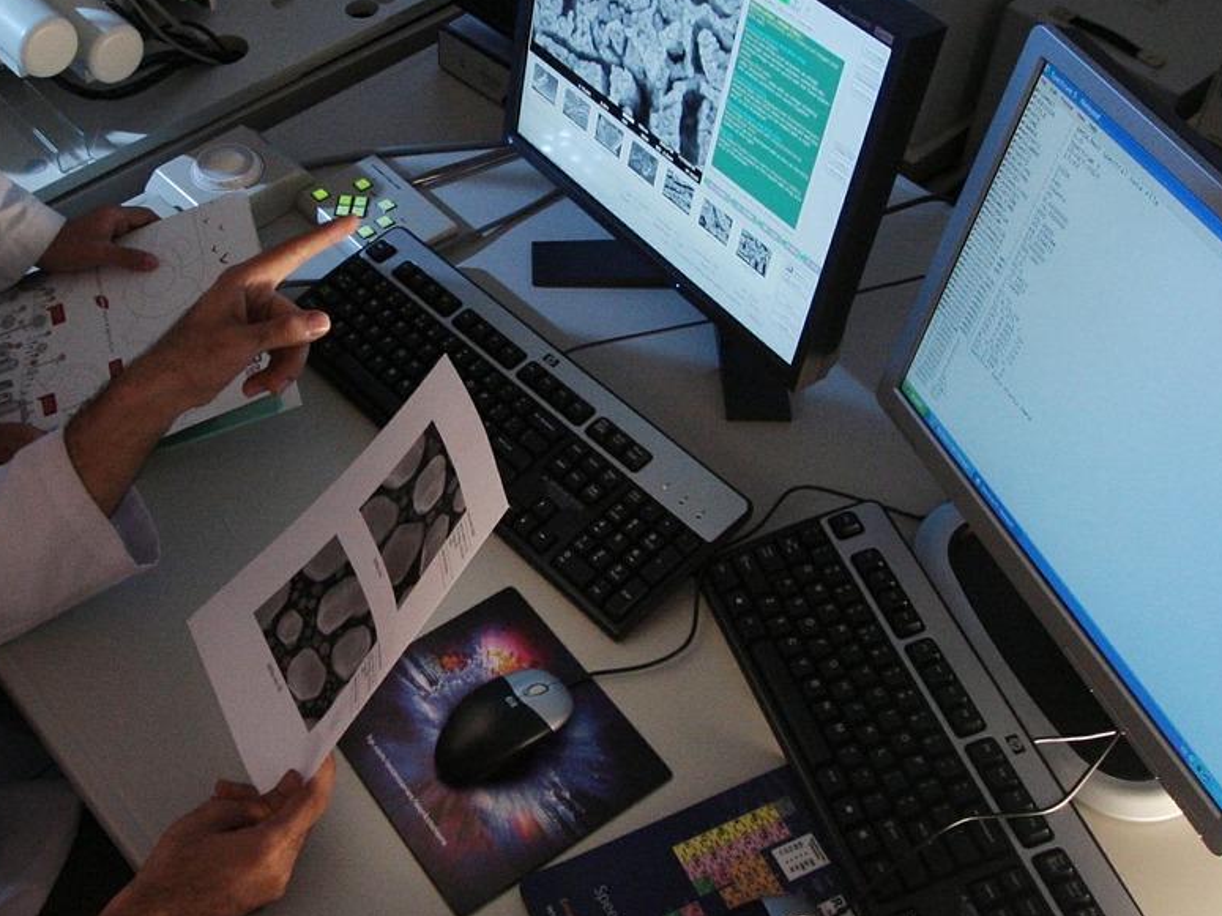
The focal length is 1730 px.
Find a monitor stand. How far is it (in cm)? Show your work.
Pixel: (1036, 673)
Opposite edges: (924, 519), (1143, 820)
Size in the image = √((1143 - 924)² + (820 - 519)²) = 372 px
True size ≈ 21.8 cm
Distance = focal length × true size / size in the image = 1730 × 21.8 / 372 = 101.4 cm
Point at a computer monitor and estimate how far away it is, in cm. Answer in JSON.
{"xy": [1194, 450], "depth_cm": 85.8}
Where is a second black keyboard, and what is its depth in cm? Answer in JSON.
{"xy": [954, 837], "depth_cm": 92.7}
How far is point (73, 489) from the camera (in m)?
1.077
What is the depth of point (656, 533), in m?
1.081
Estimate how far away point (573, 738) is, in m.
1.006
